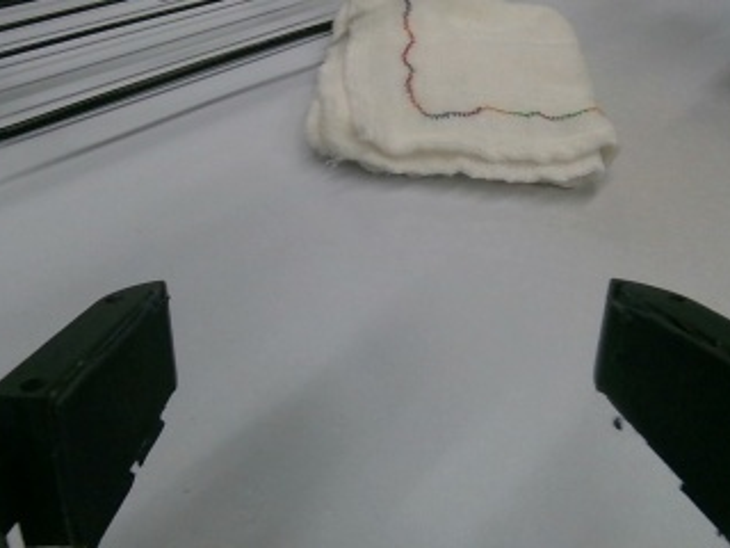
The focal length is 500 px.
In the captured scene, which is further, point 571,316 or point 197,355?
point 571,316

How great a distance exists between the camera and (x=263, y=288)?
0.171 m

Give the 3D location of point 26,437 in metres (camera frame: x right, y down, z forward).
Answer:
(-0.043, 0.021, 0.059)

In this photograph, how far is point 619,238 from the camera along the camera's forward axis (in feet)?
0.700

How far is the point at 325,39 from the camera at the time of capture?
0.277 m

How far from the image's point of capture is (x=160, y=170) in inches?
7.77

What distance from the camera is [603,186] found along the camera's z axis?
0.234m

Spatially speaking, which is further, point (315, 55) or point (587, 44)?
point (587, 44)

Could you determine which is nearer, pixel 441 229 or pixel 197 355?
pixel 197 355

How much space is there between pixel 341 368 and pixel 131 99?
0.534 ft

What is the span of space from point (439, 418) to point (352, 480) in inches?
1.29

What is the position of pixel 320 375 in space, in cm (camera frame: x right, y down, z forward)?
(-1.4, 3.2, 15.5)

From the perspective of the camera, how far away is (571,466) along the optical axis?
15.0cm

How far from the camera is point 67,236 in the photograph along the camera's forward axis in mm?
171

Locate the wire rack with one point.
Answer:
[108, 69]

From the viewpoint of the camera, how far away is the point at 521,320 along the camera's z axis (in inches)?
7.09

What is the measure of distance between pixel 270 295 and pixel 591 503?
11.6 centimetres

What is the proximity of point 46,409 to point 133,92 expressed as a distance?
206mm
